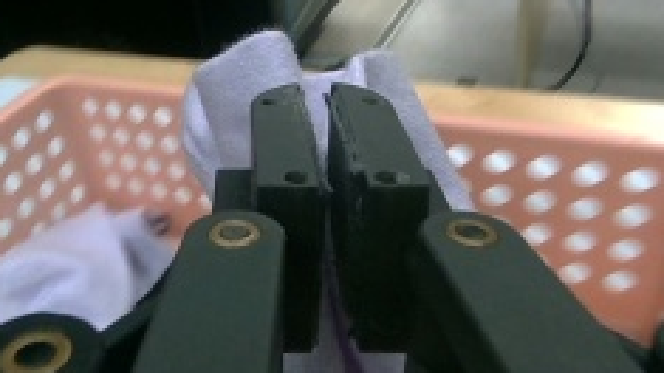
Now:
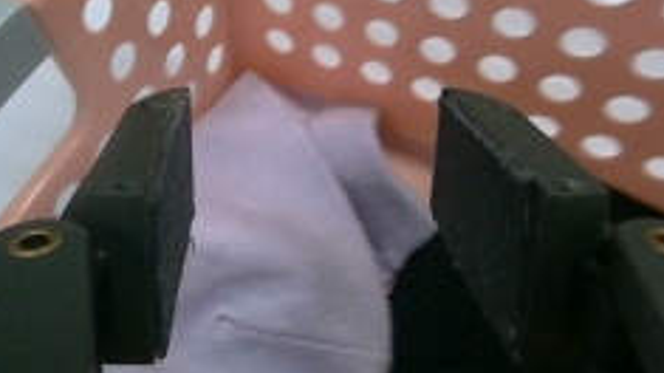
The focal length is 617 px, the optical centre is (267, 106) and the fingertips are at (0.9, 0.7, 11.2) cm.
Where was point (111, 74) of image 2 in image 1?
[6, 189]
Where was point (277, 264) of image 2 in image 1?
[71, 268]
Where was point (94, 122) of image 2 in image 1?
out of view
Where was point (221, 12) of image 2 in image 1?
[78, 167]
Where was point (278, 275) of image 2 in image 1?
[70, 273]
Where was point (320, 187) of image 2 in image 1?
[107, 240]
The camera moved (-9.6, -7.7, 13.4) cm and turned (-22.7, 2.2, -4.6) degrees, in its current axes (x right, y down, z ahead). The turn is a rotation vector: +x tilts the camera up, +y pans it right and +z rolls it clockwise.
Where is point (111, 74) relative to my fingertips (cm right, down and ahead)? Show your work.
Same point in image 1: (6, 189)
Lens distortion: small
Without the rotation = (6, 189) rotated by (22.7, -2.2, 4.6) degrees = (-28, -84)
Shift in y = -84 - 74 = -158 px
Pixels from centre = -84 - 106 = -190 px
Depth = (focal length * move down - pixels from centre * move ahead) / shift = (617 * (-7.7) - (-190) * 13.4) / (-158) = (-4750.9 - (-2546)) / (-158) = -2204.9 / (-158) = 14.0 cm
Right of the camera = (x - centre x) * depth / focal length = (111 - 267) * 14.0 / 617 = -3.5 cm
Down from the camera = (y - centre y) * depth / focal length = (74 - 106) * 14.0 / 617 = -0.7 cm
Offset = (right, down, depth) - fingertips = (-3.5, -0.7, 14.0) - (0.9, 0.7, 11.2) = (-4.4, -1.4, 2.8) cm
Between the fingers? no
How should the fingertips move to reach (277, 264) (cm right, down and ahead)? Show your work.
Same point in image 1: (71, 268)
Lens distortion: small
Without the rotation = (71, 268) rotated by (22.7, -2.2, 4.6) degrees = (46, 3)
Shift in y = 3 - 264 = -261 px
Pixels from centre = 3 - 106 = -103 px
Depth = (focal length * move down - pixels from centre * move ahead) / shift = (617 * (-7.7) - (-103) * 13.4) / (-261) = (-4750.9 - (-1380.2)) / (-261) = -3370.7 / (-261) = 12.9 cm
Right of the camera = (x - centre x) * depth / focal length = (277 - 267) * 12.9 / 617 = 0.2 cm
Down from the camera = (y - centre y) * depth / focal length = (264 - 106) * 12.9 / 617 = 3.3 cm
Offset = (right, down, depth) - fingertips = (0.2, 3.3, 12.9) - (0.9, 0.7, 11.2) = (-0.7, 2.6, 1.7) cm
Between the fingers? no
